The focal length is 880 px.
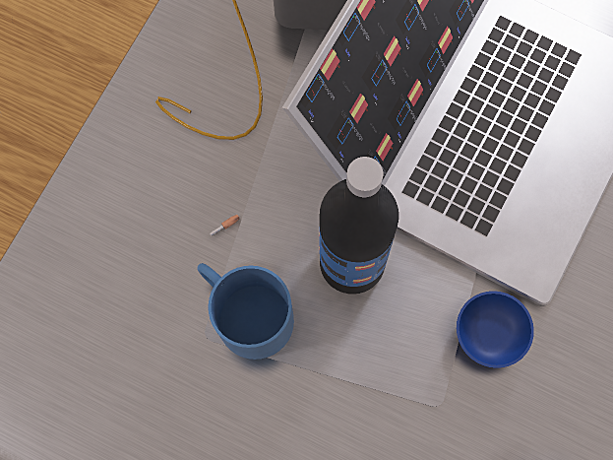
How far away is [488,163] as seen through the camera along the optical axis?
1.036 m

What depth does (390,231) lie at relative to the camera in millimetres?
826

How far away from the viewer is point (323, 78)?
88.6 cm

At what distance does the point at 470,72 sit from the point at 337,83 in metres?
0.236

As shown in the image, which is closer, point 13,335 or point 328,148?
point 328,148

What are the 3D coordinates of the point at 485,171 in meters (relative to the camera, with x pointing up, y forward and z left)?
(0.068, 1.034, -0.211)

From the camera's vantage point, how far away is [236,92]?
1083 mm

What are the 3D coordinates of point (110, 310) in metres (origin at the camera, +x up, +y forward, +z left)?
(-0.092, 1.010, 0.224)

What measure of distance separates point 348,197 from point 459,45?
0.397m

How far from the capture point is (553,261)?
1.003 metres

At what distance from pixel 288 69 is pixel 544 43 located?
1.034ft

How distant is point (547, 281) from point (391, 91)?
0.279 m

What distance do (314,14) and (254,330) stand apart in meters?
0.386

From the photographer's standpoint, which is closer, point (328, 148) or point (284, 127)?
point (328, 148)

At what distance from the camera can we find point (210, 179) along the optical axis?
1052 mm

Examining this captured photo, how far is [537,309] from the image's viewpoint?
3.288 ft

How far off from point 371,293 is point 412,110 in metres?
0.219

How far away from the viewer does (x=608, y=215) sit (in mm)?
1032

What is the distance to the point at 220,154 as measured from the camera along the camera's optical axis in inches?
41.76

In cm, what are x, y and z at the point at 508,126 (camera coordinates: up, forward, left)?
(12.3, 104.9, -24.1)
